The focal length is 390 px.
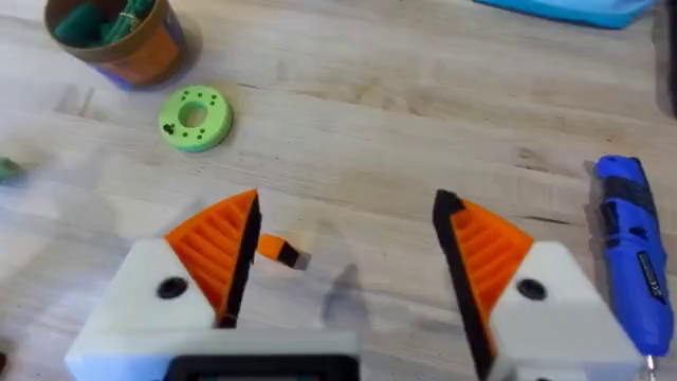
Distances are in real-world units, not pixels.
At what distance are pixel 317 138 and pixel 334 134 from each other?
0.022 meters

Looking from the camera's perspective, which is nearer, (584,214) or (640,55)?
(584,214)

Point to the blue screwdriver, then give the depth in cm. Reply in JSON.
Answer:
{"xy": [633, 254], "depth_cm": 38.3}

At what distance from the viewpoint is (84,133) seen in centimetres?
51.0

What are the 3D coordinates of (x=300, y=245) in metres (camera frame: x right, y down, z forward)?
(-0.049, 0.070, 0.445)

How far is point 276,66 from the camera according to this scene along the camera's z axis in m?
0.527

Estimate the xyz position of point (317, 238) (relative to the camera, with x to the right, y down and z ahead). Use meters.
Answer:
(-0.029, 0.062, 0.447)

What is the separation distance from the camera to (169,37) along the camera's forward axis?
19.12 inches

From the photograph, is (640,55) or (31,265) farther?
(640,55)

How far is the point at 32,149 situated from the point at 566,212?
0.670m

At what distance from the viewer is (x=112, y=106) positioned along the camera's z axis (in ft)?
1.711

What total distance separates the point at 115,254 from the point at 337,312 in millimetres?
270

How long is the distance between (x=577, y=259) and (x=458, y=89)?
24.3cm

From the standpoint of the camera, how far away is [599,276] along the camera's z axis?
16.33 inches

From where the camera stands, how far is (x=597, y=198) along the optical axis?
44.2cm

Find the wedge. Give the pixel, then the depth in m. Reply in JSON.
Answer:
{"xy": [277, 251], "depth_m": 0.365}

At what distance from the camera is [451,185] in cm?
45.7

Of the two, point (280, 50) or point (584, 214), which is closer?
point (584, 214)

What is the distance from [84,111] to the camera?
522 mm
